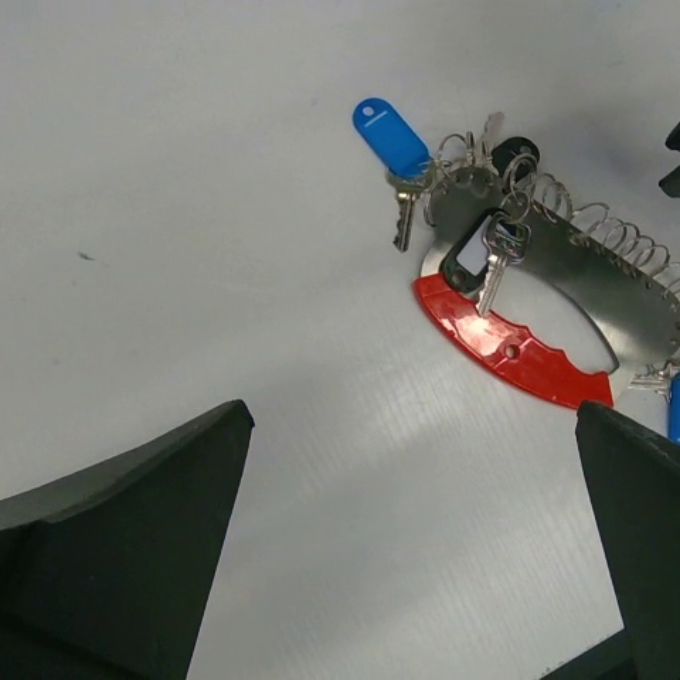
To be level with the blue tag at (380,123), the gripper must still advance 0.190 m.
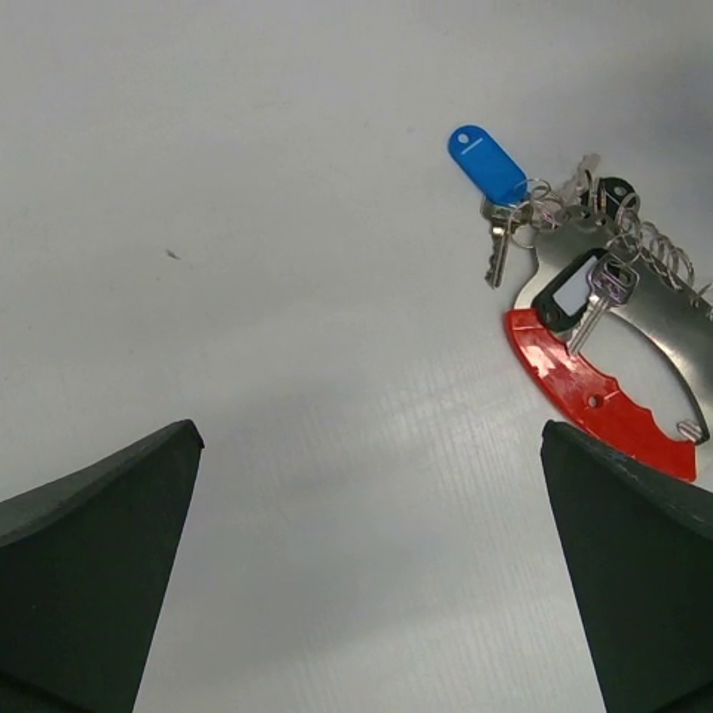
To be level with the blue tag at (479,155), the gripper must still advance 0.184 m.
